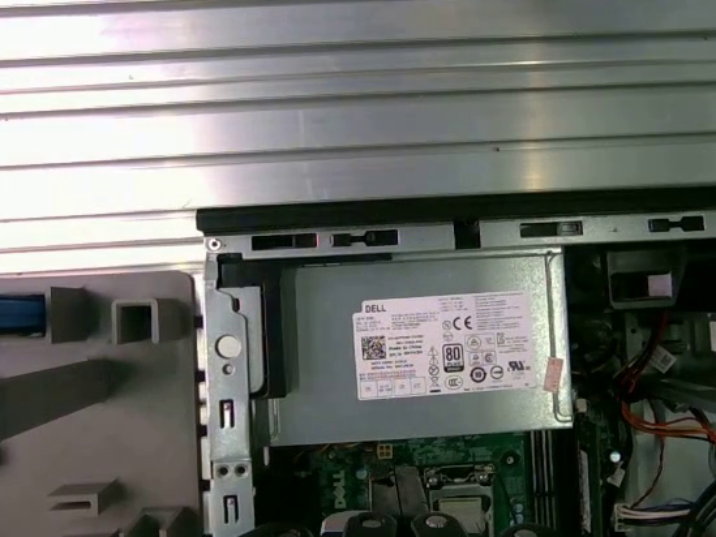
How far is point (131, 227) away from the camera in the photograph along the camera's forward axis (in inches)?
15.05

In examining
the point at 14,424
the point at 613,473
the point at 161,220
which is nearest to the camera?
the point at 14,424

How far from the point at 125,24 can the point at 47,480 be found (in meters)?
0.340

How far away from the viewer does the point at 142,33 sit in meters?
0.391

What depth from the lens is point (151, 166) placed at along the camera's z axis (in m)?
0.385

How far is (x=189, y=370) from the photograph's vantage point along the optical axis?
0.372 metres

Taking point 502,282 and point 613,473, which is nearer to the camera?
point 502,282

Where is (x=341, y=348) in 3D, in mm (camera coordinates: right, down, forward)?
(-7, 34, 220)

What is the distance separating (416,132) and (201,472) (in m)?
0.297

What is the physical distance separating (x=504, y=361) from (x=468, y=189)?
0.638 ft

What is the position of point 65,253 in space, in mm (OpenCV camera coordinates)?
(-216, -11, 381)

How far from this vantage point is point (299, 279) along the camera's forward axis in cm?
22.1

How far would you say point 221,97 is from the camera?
38.9cm

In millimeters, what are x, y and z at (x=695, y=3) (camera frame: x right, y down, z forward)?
(262, -206, 398)

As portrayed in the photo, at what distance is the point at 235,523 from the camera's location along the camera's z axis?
0.201 metres

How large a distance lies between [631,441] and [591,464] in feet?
0.133

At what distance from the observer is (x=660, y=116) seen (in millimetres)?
392

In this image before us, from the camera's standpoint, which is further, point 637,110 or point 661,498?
point 637,110

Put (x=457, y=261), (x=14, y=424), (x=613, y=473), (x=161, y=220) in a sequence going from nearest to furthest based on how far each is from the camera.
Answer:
(x=457, y=261), (x=14, y=424), (x=613, y=473), (x=161, y=220)

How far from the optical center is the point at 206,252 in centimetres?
21.3

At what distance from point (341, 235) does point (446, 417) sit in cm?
9.0

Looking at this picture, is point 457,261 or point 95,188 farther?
point 95,188

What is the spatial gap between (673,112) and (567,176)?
98mm
